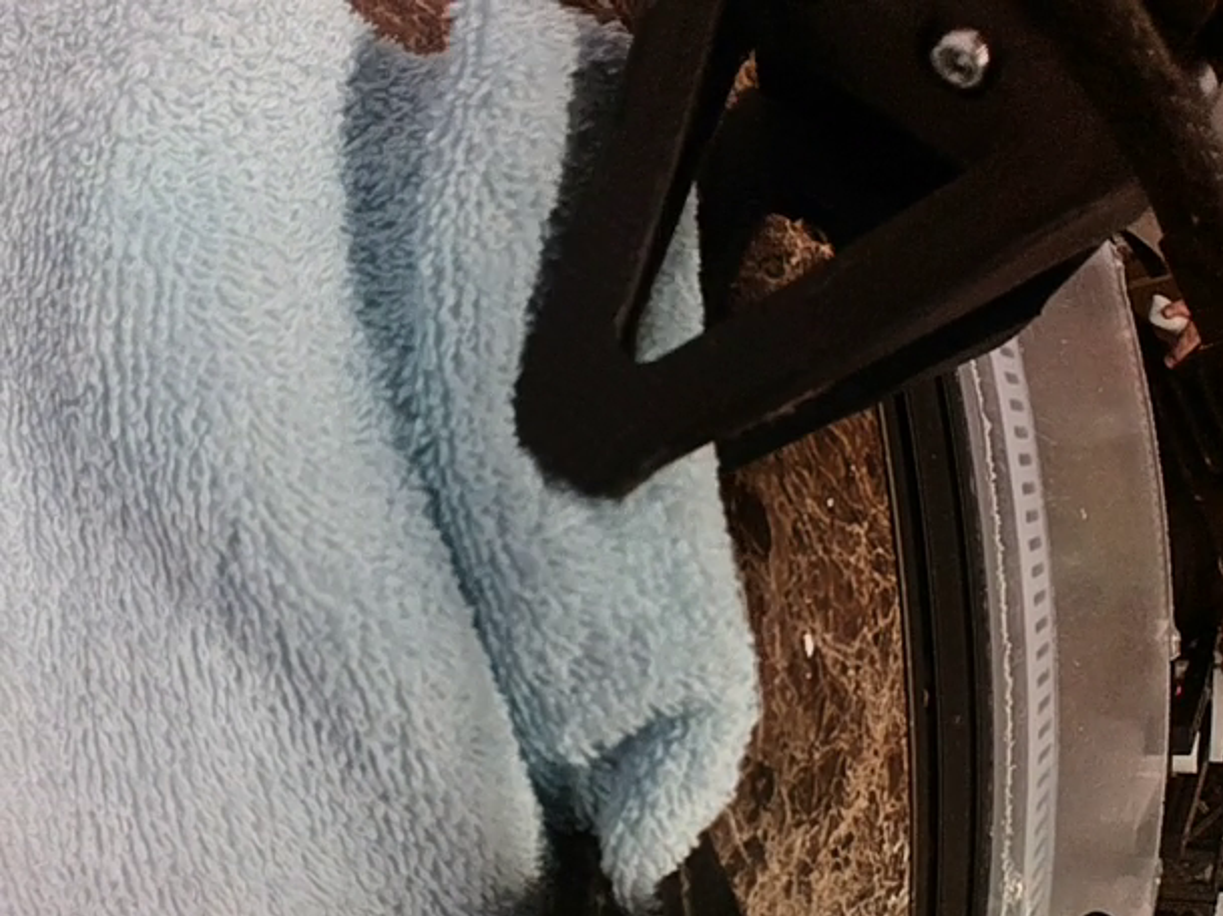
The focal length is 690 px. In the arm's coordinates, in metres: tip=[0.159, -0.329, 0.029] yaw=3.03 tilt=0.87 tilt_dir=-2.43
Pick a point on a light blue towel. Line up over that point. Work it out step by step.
Light blue towel: at (318, 651)
Where the gripper would land: (622, 842)
Offset right in the image ~ -0.046 m
Offset up in the image ~ 0.031 m
Image right, in the arm's axes = (cos(yaw), sin(yaw)) = (cos(3.03), sin(3.03)) = (-0.994, 0.111)
Image up, in the arm's axes = (-sin(yaw), cos(yaw)) = (-0.111, -0.994)
Move = offset right * image right + offset up * image up = -0.046 * (-0.994, 0.111) + 0.031 * (-0.111, -0.994) = (0.042, -0.036) m
Goal = tip + move = (0.159, -0.329) + (0.042, -0.036) = (0.201, -0.365) m
Length of the move = sqrt(0.042**2 + (-0.036)**2) = 0.055 m
Lined up already (within 0.02 m)? 0.055 >= 0.02, so no
